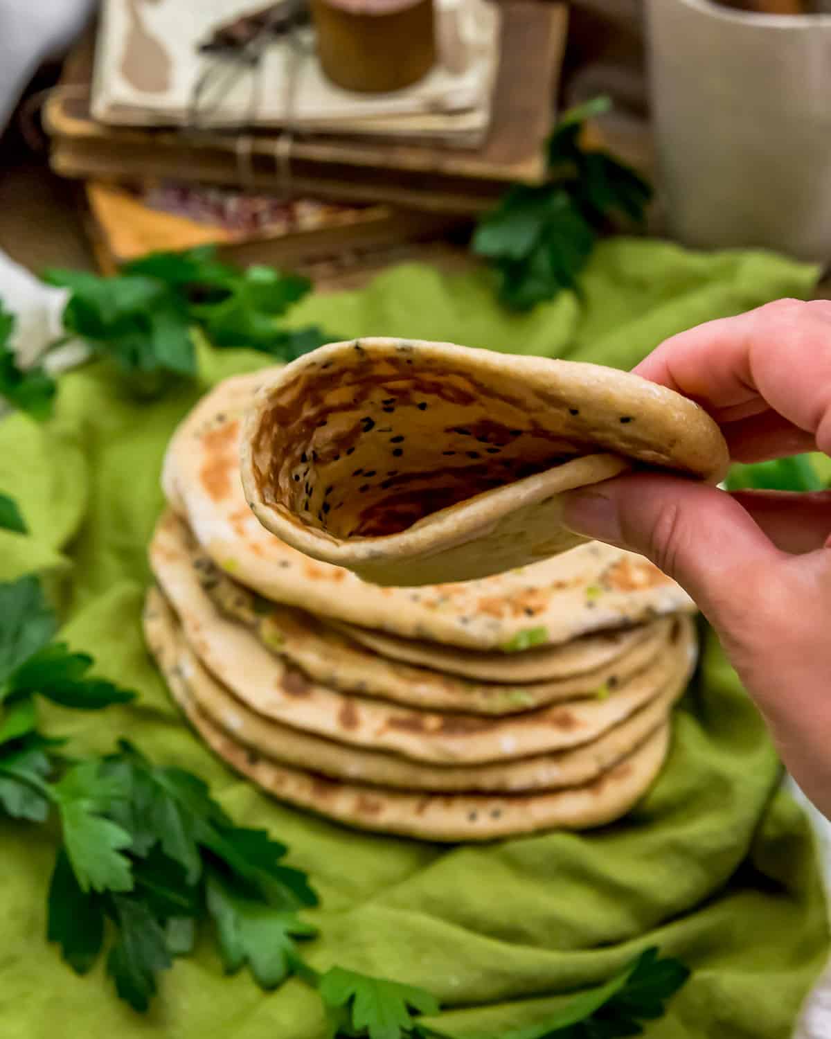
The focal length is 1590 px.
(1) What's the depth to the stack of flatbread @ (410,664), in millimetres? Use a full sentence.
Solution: The estimated depth of the stack of flatbread @ (410,664) from the camera is 467 millimetres.
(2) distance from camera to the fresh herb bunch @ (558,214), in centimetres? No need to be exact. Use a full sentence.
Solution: The distance between the lens and the fresh herb bunch @ (558,214) is 62 centimetres.
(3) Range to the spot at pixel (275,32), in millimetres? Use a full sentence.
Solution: Relative to the camera, the spot at pixel (275,32) sits at a depth of 666 millimetres.
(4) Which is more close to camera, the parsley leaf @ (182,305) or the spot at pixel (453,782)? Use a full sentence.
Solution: Between the parsley leaf @ (182,305) and the spot at pixel (453,782), the lens is nearest to the spot at pixel (453,782).
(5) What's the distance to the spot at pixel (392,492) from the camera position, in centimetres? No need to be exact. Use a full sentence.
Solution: In camera coordinates, the spot at pixel (392,492) has a depth of 40 centimetres.
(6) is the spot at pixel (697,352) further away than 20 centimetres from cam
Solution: Yep.
